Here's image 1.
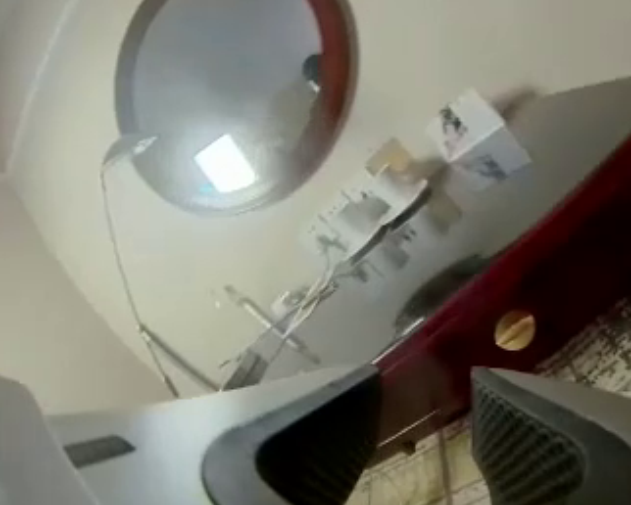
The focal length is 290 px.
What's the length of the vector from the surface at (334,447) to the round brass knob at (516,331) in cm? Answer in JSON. {"estimate_cm": 21.4}
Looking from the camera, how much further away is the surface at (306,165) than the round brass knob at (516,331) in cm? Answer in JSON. {"estimate_cm": 58.5}
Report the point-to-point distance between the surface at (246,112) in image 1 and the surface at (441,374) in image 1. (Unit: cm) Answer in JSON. {"estimate_cm": 81.2}
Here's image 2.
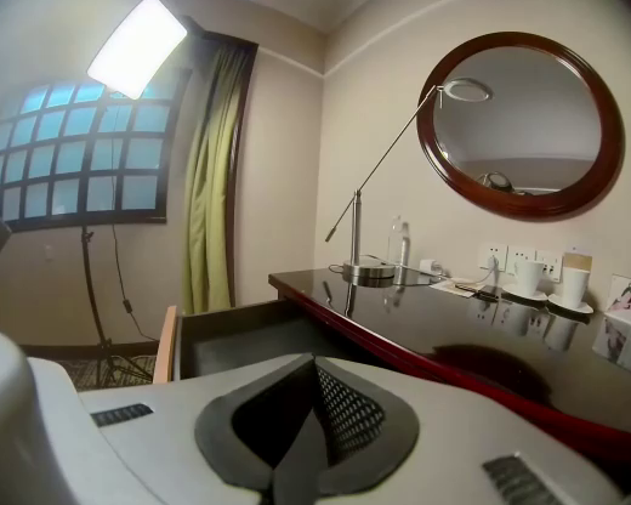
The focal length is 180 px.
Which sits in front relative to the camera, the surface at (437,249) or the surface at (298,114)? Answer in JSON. {"estimate": "surface at (437,249)"}
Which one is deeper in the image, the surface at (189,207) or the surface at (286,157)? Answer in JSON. {"estimate": "surface at (286,157)"}
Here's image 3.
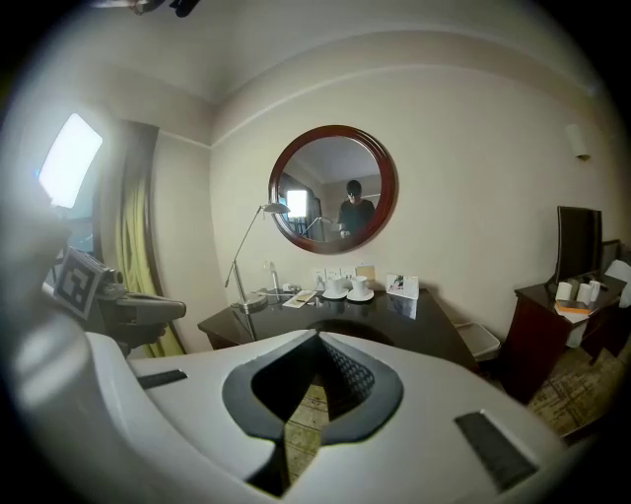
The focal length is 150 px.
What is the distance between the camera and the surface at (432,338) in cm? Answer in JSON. {"estimate_cm": 37.1}
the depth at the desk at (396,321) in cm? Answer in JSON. {"estimate_cm": 50.9}
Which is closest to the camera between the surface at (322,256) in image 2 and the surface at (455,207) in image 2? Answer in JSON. {"estimate": "surface at (455,207) in image 2"}
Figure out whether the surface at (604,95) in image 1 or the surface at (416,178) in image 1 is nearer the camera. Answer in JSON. {"estimate": "surface at (604,95) in image 1"}
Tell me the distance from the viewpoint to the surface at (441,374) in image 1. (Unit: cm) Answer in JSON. {"estimate_cm": 25.0}
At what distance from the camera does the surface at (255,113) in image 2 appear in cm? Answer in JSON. {"estimate_cm": 100.4}
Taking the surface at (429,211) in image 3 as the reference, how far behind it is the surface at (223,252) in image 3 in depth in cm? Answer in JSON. {"estimate_cm": 63.4}
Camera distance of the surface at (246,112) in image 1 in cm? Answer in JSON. {"estimate_cm": 80.6}
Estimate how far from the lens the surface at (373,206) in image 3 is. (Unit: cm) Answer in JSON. {"estimate_cm": 75.5}
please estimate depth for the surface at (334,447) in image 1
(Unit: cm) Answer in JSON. {"estimate_cm": 8.3}
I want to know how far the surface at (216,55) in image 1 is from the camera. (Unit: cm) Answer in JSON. {"estimate_cm": 77.9}
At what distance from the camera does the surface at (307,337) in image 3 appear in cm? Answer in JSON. {"estimate_cm": 9.5}
